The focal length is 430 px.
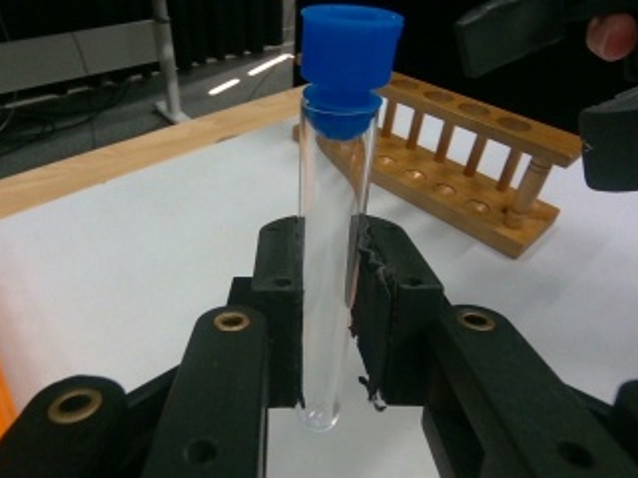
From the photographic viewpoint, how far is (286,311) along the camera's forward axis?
80 millimetres

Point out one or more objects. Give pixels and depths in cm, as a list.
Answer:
- test tube (327, 259): 8.2 cm
- wooden rack (453, 158): 43.3 cm

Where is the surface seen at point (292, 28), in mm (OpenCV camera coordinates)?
(-168, -1286, 2635)

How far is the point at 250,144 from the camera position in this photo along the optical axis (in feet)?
1.41

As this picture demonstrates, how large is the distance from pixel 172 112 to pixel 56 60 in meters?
0.46

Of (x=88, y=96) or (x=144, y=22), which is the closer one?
(x=144, y=22)

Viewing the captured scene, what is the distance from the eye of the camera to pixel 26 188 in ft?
1.25

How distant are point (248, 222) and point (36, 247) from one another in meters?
0.15

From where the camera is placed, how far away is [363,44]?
0.190 feet

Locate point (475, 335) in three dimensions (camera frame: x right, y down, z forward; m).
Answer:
(0.024, 0.015, 0.070)

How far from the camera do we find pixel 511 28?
18.5 centimetres

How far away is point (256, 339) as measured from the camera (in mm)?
67

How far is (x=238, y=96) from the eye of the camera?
2.05 metres

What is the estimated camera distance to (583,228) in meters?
0.36

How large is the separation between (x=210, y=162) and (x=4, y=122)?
5.749 ft

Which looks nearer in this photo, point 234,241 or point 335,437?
point 335,437

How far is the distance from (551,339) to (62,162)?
1.464 feet

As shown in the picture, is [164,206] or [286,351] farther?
[164,206]
